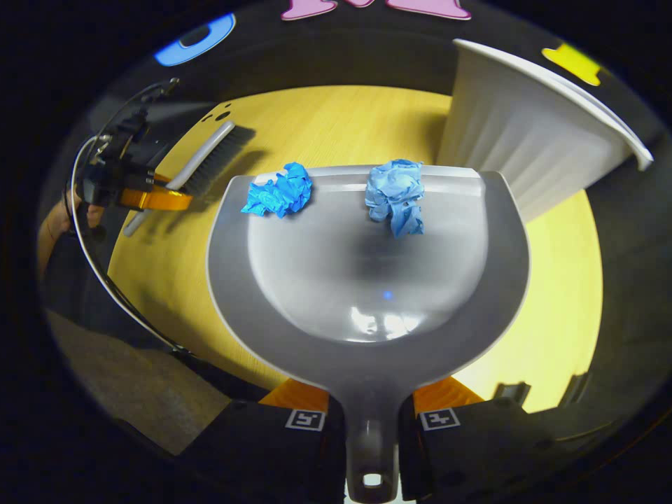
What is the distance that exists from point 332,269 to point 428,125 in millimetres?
445

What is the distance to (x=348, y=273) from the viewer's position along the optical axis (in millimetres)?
159

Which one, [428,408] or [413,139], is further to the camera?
[413,139]

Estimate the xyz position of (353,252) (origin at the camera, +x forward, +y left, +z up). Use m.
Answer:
(0.162, -0.013, 0.000)

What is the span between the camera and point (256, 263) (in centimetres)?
16.8

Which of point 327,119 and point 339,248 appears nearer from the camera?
point 339,248

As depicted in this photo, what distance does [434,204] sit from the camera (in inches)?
6.23

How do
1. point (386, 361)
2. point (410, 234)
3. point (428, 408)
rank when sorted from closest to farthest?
point (428, 408) → point (386, 361) → point (410, 234)

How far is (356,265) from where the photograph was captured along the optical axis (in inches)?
6.27

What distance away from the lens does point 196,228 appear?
37.1 centimetres

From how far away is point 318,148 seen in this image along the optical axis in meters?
0.397

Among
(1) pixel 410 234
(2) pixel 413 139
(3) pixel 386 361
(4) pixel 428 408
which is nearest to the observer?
(4) pixel 428 408

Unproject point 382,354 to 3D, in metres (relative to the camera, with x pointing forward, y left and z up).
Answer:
(0.123, -0.027, -0.072)

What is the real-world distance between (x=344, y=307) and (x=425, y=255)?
0.072 metres

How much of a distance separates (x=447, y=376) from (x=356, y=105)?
588 millimetres

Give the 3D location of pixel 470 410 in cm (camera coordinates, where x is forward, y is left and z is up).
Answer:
(5.3, -4.8, -6.9)

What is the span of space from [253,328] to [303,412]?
72 mm

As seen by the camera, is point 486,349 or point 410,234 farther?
point 410,234

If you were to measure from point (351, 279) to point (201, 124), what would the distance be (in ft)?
2.599

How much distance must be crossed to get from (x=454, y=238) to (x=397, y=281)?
2.25 inches

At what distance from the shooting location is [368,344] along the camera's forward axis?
135mm

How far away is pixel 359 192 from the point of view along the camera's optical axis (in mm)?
176

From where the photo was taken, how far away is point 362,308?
0.489ft
